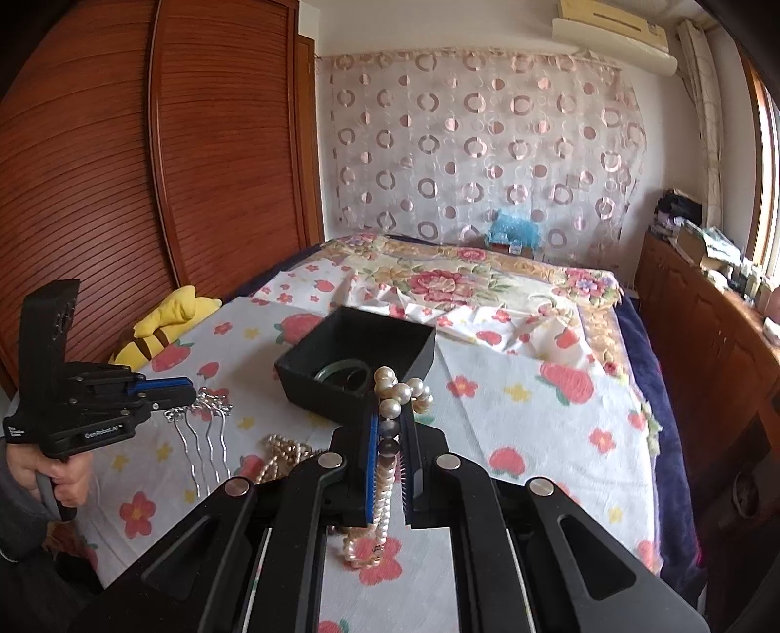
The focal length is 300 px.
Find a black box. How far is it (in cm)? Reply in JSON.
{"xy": [375, 339], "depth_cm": 37.5}
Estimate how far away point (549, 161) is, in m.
1.525
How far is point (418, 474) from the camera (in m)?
0.077
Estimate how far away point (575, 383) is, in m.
0.318
